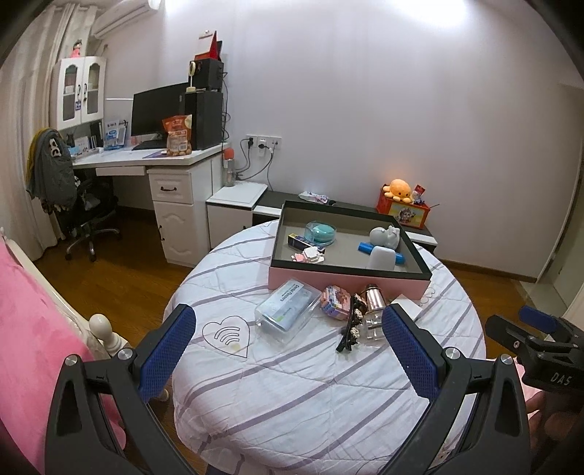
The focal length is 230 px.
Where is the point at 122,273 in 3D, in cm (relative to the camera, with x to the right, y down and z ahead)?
(-113.3, 22.5, 123.8)

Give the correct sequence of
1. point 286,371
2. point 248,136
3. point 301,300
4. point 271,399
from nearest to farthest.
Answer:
point 271,399 < point 286,371 < point 301,300 < point 248,136

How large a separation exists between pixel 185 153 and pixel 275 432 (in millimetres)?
1236

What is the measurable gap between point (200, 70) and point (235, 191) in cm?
83.5

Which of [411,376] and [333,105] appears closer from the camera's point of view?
[411,376]

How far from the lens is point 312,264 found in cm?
33.1

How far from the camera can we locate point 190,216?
3.905 ft

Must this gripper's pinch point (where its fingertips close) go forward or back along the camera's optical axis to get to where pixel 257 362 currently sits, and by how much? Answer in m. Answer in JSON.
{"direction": "forward", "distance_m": 0.114}

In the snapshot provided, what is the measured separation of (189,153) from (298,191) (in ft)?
2.612

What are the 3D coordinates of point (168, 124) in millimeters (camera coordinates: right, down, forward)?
(-632, -620, 964)

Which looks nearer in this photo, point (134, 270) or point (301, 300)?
point (301, 300)

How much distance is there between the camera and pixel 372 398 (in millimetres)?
205

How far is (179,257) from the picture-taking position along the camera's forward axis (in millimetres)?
1368

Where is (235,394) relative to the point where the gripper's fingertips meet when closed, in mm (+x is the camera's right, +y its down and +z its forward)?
(-57, 138, 74)

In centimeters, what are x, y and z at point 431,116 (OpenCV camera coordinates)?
(99.0, -85.0, 112.2)

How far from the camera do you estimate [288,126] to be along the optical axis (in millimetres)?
1354

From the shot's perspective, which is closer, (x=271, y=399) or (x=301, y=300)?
(x=271, y=399)

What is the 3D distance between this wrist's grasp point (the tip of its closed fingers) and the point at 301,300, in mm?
177

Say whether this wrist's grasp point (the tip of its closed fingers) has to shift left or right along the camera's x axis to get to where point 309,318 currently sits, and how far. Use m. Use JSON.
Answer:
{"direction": "right", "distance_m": 0.032}

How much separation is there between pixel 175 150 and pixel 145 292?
2.785ft

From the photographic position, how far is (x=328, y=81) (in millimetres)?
1152

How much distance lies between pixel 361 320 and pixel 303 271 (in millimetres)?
114

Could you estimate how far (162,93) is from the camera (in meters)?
1.146

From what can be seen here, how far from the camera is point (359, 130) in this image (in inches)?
50.80

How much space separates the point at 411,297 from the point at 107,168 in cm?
167.8

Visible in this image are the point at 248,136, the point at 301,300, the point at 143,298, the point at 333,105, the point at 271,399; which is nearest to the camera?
the point at 271,399

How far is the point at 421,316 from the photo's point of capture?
0.319m
